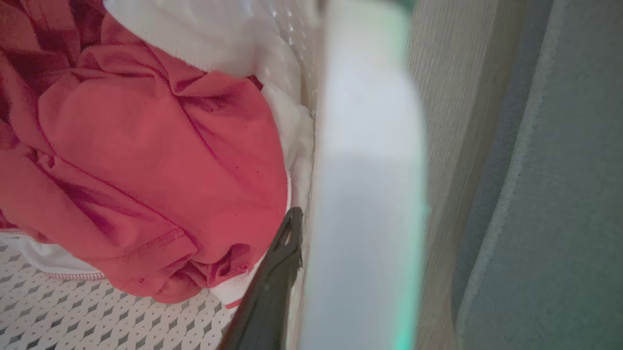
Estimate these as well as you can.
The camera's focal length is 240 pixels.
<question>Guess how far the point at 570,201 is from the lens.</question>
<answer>12.6cm</answer>
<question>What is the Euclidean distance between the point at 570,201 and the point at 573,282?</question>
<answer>4.3cm</answer>
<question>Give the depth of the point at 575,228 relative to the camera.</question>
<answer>12.1cm</answer>
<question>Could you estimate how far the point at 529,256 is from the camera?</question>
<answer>14.4cm</answer>
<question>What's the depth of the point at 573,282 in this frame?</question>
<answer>11.6cm</answer>
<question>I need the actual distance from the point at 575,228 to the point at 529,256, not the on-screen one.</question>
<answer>3.2cm</answer>
